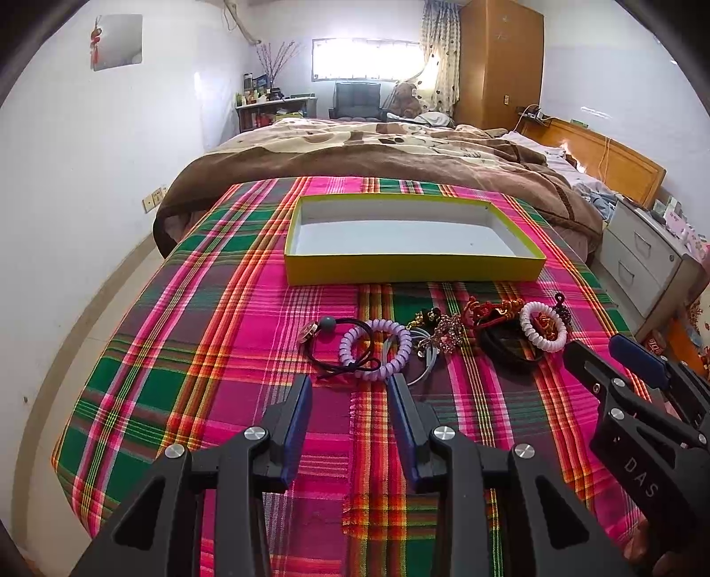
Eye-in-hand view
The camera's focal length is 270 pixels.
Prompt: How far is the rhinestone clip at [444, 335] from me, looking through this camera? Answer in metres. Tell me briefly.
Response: 0.190 m, roughly.

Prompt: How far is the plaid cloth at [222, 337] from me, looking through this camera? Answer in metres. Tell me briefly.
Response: 0.204 m, roughly.

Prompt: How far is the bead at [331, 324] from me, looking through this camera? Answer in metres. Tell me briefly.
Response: 0.206 m, roughly.

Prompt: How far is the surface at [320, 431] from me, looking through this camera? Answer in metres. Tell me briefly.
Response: 0.154 m, roughly.

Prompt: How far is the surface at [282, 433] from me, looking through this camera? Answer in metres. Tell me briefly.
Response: 0.077 m, roughly.

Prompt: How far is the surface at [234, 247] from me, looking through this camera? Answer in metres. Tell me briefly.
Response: 0.301 m, roughly.

